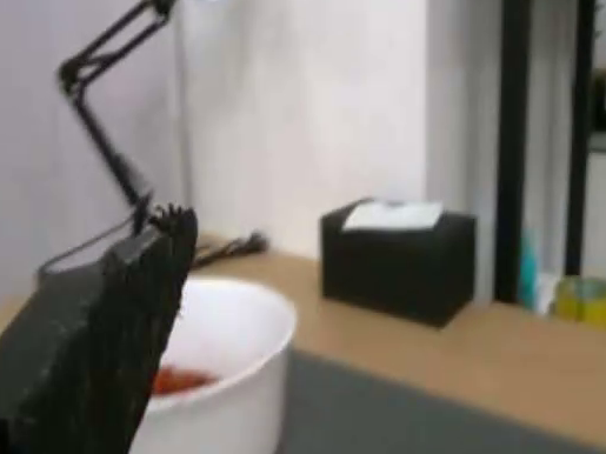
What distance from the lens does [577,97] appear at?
1276 millimetres

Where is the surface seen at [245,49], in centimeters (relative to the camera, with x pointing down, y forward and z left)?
(-23.5, 103.8, 9.8)

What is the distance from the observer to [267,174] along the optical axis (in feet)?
3.452

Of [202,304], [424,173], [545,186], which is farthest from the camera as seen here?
[545,186]

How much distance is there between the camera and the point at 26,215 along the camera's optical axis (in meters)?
1.283

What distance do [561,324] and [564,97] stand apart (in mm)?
649

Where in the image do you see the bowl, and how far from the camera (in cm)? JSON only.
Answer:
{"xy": [200, 405], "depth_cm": 43.5}

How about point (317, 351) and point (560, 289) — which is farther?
point (560, 289)

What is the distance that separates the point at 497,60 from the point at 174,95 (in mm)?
606

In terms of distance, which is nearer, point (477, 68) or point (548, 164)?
point (477, 68)

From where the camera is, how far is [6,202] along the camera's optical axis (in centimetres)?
125.1

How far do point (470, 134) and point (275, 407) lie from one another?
59.7 centimetres

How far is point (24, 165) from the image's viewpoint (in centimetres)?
127.1

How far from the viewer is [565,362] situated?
0.641 m

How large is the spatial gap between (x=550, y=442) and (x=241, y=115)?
2.355ft

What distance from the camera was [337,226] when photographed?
0.804 metres

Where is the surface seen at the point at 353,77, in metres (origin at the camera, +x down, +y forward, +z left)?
(-0.178, 0.907, -0.082)

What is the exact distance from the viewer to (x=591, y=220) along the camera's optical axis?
165.3 cm
